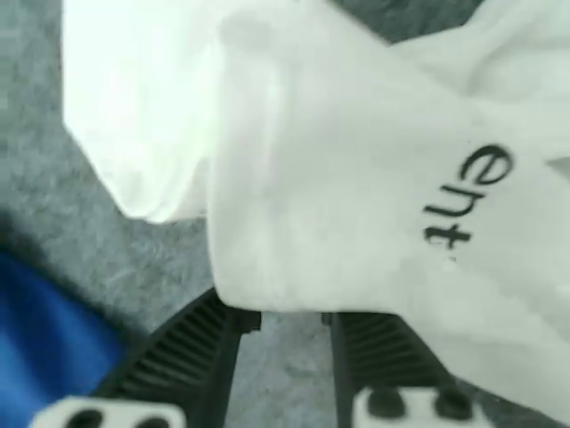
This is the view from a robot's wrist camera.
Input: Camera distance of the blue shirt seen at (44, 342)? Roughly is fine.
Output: 13 cm
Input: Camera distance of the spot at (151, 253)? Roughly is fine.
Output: 14 cm
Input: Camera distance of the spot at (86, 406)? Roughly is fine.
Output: 7 cm
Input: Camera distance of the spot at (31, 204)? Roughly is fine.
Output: 13 cm
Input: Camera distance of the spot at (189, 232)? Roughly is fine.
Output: 14 cm
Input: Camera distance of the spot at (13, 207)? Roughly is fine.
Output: 13 cm
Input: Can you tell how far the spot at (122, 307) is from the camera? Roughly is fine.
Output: 14 cm
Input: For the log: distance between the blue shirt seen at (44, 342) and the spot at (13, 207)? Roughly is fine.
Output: 5 cm
